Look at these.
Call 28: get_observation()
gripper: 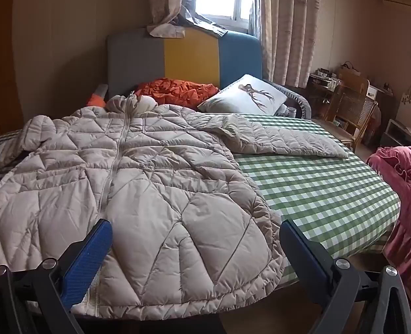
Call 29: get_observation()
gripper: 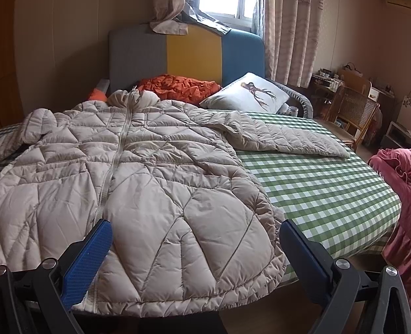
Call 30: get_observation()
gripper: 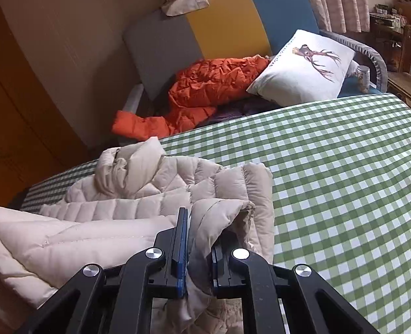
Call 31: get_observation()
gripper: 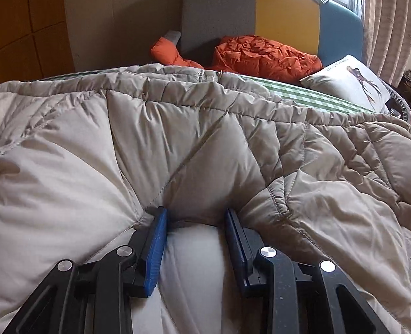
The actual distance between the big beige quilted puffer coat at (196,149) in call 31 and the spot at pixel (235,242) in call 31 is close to 5.6 cm.
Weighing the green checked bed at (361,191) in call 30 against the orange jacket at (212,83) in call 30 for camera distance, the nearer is the green checked bed.
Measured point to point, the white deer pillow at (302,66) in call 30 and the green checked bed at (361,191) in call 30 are 55.2 cm apart.
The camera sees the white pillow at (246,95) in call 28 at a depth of 96.6 cm.
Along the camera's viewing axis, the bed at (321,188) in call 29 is 37.5 cm out.
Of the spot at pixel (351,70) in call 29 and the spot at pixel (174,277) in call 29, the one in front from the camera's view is the spot at pixel (174,277) in call 29.
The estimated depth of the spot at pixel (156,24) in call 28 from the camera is 101.9 cm.
